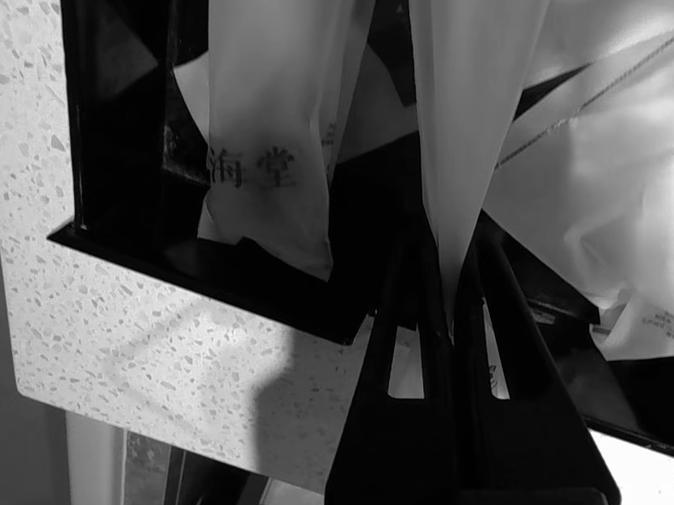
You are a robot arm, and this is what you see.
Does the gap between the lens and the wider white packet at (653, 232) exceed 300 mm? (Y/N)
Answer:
N
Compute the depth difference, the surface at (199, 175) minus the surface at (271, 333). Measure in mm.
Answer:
about -45 mm
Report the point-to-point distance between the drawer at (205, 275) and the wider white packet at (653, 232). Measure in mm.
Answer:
about 117 mm
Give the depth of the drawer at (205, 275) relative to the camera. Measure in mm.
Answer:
about 148 mm
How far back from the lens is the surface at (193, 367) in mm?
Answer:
about 244 mm
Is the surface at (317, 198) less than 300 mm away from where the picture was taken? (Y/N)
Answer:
Y
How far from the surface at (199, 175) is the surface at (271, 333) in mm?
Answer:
about 76 mm
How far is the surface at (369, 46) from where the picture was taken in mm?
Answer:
about 130 mm
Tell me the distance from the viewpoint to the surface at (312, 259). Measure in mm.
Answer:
about 147 mm
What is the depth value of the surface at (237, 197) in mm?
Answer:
about 135 mm
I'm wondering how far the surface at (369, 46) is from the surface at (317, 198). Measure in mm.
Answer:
about 39 mm
